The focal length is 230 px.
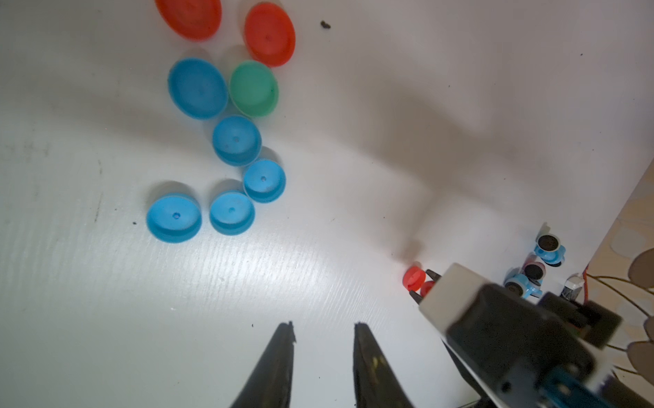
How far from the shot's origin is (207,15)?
108 mm

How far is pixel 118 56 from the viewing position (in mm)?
101

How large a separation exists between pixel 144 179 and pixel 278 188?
0.070 m

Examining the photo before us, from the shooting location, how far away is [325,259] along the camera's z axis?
7.54 inches

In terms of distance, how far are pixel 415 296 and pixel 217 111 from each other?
0.790 ft

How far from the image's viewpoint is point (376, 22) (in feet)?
0.483

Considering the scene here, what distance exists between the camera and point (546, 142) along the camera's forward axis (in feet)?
0.941

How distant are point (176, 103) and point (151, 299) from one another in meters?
0.110

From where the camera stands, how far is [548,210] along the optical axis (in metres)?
0.354

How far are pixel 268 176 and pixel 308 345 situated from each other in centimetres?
15.6

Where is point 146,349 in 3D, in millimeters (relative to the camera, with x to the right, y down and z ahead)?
(-117, 89, 148)

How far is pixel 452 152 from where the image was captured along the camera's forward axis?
0.716 feet

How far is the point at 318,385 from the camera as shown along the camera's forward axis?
0.794ft

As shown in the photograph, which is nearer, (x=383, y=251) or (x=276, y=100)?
(x=276, y=100)

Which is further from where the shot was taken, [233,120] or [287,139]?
[287,139]

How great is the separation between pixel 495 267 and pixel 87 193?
434 millimetres

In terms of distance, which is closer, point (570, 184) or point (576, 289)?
point (570, 184)

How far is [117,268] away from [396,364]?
0.315 meters

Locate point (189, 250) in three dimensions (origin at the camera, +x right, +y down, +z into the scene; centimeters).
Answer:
(-8.4, 2.7, 14.1)

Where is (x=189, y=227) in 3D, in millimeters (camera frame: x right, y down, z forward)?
(-81, 13, 134)

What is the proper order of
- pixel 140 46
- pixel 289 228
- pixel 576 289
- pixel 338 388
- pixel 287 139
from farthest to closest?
1. pixel 576 289
2. pixel 338 388
3. pixel 289 228
4. pixel 287 139
5. pixel 140 46

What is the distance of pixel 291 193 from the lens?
0.522 ft

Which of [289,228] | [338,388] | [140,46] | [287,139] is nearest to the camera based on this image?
[140,46]
